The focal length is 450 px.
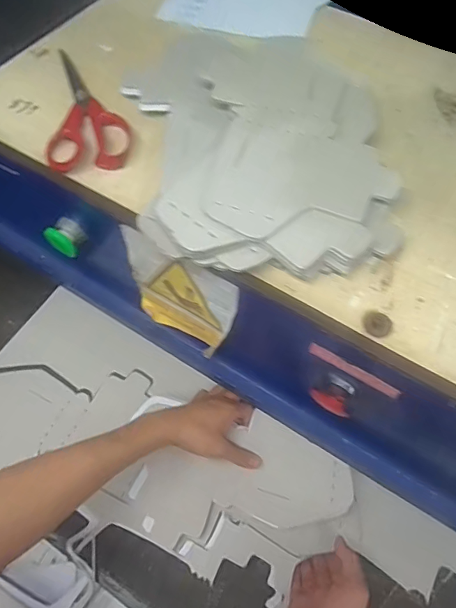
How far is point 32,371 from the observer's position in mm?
671

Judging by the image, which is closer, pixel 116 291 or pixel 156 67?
pixel 156 67

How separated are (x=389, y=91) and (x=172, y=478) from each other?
0.53m

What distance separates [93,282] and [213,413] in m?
0.24

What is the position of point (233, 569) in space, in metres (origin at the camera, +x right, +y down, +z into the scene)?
(0.007, 0.325, 0.555)

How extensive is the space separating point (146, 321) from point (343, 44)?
0.41 meters

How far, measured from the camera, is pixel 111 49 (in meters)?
0.54

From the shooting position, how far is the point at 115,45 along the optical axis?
0.55 m

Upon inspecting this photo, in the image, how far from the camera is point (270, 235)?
1.224 ft

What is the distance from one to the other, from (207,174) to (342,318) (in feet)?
0.56

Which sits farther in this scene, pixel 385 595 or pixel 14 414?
pixel 14 414

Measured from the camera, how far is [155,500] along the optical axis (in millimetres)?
581

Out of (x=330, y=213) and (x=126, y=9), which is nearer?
(x=330, y=213)

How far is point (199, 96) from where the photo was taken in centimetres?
46.8

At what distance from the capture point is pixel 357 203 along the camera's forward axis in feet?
1.28

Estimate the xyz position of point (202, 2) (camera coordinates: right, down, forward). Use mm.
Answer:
(-33, -396, 595)

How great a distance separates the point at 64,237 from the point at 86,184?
0.234 feet

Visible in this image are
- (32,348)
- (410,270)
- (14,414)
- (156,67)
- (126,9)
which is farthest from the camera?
(32,348)

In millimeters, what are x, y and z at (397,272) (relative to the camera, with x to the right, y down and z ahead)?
(147, -27, 392)

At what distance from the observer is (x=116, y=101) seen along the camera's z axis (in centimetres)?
48.7

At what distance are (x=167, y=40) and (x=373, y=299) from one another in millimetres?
407

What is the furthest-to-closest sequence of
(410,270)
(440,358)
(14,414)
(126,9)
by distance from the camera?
1. (14,414)
2. (126,9)
3. (410,270)
4. (440,358)

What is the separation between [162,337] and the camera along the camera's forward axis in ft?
1.85
